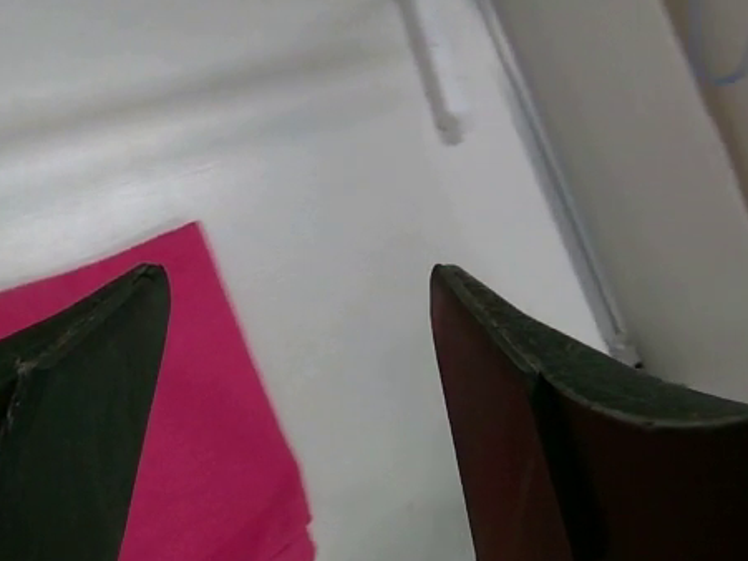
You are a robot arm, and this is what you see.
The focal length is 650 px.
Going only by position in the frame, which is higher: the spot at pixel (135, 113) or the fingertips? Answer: The spot at pixel (135, 113).
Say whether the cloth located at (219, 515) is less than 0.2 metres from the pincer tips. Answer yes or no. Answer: No.
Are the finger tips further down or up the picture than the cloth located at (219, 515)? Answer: Up.
